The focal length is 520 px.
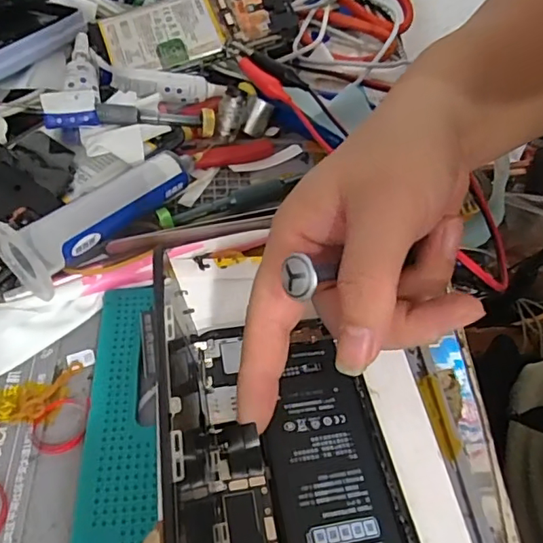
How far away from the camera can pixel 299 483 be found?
0.671ft

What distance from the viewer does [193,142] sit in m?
0.354

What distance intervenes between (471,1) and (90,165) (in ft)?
2.893

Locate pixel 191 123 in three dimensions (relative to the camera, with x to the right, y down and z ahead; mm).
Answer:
(-52, -96, 337)

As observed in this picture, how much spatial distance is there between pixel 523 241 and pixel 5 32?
0.856 meters

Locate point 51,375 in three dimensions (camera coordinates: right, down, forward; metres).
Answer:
(-0.102, 0.048, 0.241)

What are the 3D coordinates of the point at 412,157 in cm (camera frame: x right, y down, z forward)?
(5.4, -4.3, 19.9)

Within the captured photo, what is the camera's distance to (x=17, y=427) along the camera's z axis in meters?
0.223

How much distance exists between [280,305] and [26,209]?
157 millimetres

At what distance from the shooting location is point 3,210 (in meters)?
0.276

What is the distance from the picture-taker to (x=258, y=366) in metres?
0.210

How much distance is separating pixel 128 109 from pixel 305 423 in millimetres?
218

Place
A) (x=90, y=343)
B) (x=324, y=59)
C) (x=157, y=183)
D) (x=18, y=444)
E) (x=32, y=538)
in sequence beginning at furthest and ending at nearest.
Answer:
(x=324, y=59) > (x=157, y=183) > (x=90, y=343) > (x=18, y=444) > (x=32, y=538)

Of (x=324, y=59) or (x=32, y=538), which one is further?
(x=324, y=59)

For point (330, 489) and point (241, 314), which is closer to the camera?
point (330, 489)

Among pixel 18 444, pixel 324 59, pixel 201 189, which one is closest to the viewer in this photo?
pixel 18 444

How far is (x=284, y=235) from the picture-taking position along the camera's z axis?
219mm

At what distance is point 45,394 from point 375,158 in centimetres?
17.6

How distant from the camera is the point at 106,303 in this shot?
264mm

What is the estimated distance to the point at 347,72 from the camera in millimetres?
429

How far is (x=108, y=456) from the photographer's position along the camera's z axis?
213mm

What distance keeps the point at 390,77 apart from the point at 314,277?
0.989 feet
